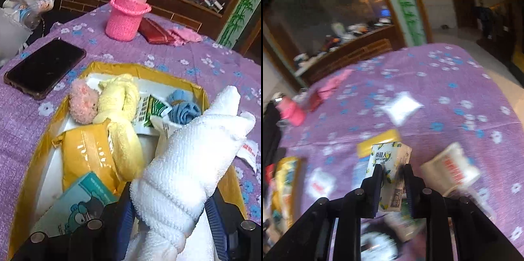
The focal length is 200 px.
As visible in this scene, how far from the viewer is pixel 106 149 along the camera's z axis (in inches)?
7.23

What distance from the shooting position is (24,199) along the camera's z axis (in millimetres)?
134

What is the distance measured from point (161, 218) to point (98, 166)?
0.09m

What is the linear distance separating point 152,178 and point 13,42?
90.8 centimetres

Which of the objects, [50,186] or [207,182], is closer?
[207,182]

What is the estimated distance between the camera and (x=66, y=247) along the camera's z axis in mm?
70

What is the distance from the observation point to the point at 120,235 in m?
0.08

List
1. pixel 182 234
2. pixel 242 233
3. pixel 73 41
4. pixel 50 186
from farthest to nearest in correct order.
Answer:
pixel 73 41 > pixel 50 186 > pixel 182 234 > pixel 242 233

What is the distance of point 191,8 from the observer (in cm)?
102.8

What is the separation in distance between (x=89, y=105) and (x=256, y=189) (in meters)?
0.26

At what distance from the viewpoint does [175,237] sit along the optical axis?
3.61 inches

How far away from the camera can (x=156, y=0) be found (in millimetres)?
1017

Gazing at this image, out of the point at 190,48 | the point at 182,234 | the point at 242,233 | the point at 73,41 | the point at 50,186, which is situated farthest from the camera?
the point at 190,48

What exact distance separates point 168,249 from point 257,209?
0.20 m

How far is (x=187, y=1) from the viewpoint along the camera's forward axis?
1.00 meters

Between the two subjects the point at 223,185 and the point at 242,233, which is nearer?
the point at 242,233

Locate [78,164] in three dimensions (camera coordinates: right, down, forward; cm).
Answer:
(-4.7, 3.0, 17.3)

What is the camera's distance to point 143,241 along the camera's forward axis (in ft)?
0.31

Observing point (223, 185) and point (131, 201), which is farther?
point (223, 185)

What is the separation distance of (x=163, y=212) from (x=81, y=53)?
1.079ft

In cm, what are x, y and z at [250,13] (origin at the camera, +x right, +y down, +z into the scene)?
(83.2, -88.7, 107.7)

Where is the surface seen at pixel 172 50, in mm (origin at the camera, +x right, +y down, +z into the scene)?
(108, -217, 496)

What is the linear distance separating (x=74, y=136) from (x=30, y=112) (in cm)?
9.8
